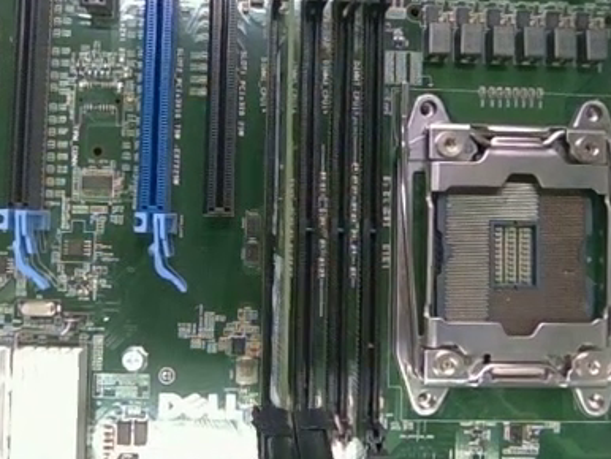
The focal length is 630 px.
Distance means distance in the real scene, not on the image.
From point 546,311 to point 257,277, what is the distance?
0.311ft

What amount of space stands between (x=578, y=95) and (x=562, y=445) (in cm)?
11.6

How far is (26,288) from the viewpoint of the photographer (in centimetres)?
19.5

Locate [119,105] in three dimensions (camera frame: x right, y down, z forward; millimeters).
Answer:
(-61, -41, 198)

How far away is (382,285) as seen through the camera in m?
0.205

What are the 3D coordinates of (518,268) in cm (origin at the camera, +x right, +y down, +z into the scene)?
(6.9, 1.2, 20.9)

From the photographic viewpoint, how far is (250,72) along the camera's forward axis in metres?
0.203

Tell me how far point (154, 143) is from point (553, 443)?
16.2 centimetres

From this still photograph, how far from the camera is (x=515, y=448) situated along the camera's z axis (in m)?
0.211

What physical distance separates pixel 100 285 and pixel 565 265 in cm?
15.1

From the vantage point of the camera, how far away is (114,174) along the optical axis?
0.198 meters

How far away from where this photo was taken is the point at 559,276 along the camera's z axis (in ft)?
0.689

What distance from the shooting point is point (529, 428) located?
0.211 meters

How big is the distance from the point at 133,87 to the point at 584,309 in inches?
6.47

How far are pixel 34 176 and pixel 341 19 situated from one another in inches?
4.39

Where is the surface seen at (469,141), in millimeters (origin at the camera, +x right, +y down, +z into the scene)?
(53, -29, 207)

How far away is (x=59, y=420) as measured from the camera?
18.7 centimetres

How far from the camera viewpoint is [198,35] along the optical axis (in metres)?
0.201
